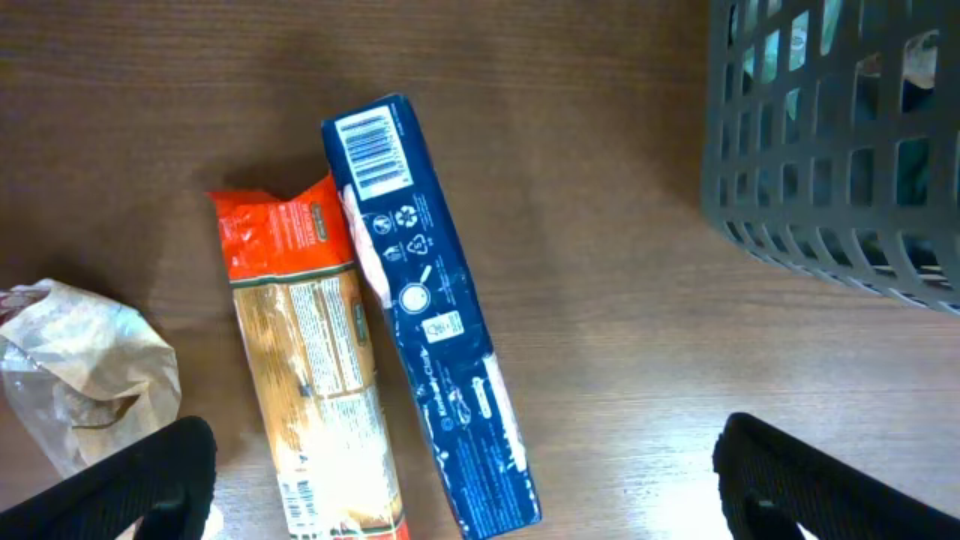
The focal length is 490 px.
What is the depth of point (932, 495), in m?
0.407
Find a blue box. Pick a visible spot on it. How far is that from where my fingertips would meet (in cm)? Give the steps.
Where the fingertips would meet: at (476, 443), depth ≈ 9.5 cm
Blue box: at (387, 186), depth ≈ 27.0 cm
Forward = object depth - fingertip depth = 27.0 - 9.5 = 17.5 cm
Right of the fingertips ≈ -5.1 cm
Down from the fingertips ≈ -8.0 cm
Distance = sqrt(forward^2 + right^2 + down^2) = sqrt(17.5^2 + (-5.1)^2 + (-8.0)^2) = 19.9 cm
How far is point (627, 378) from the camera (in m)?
0.373
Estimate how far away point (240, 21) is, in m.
0.326
